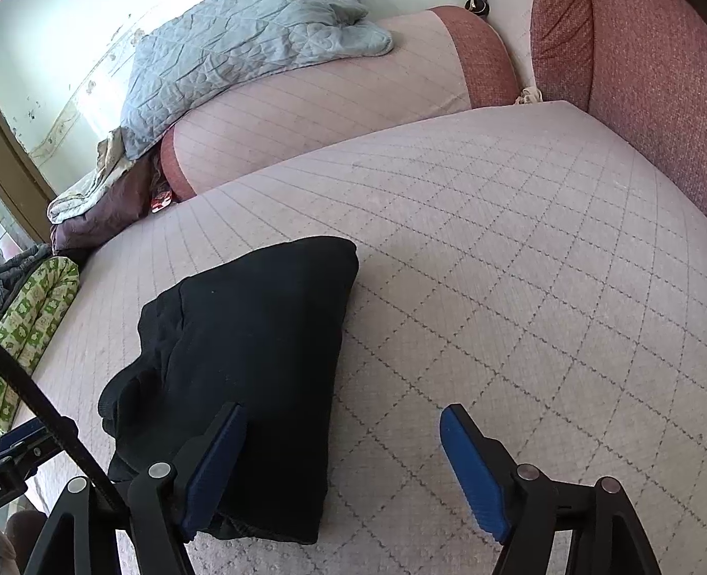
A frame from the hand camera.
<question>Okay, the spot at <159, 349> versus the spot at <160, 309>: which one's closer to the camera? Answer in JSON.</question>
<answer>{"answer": "spot at <159, 349>"}</answer>
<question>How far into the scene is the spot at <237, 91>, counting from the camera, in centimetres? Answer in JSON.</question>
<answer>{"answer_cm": 52.4}</answer>
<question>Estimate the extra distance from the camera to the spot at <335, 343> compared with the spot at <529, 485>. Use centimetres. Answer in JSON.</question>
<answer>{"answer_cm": 11.6}</answer>
